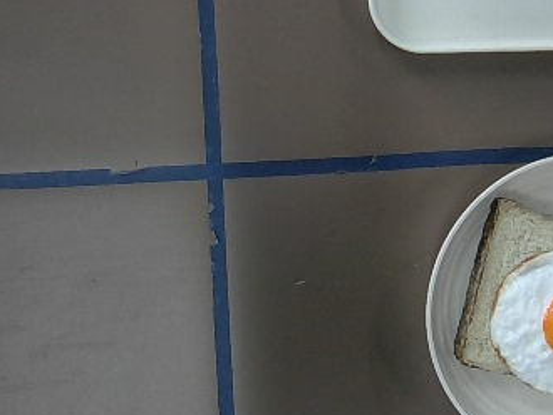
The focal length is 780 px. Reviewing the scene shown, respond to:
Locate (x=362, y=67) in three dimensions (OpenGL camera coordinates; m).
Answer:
(0.054, 0.088, -0.486)

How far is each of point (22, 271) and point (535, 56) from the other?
35.0 cm

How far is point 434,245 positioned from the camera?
497 millimetres

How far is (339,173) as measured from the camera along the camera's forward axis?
0.490 metres

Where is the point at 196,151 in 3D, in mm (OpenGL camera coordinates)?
(-49, 35, -484)

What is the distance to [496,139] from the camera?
49.4 cm

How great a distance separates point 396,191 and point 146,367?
193mm

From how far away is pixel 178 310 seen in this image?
491mm

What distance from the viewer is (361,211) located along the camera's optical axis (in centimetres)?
49.3

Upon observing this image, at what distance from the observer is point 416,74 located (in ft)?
1.601

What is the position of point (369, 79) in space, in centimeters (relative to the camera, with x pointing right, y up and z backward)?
(5.9, 8.1, -48.7)

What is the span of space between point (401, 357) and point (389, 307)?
34 millimetres

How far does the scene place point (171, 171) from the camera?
485mm

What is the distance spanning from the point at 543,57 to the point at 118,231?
0.291 metres

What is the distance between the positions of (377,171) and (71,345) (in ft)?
0.726

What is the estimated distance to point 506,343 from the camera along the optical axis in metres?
0.475

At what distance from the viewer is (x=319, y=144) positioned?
0.488m

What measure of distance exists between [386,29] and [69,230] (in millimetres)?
231
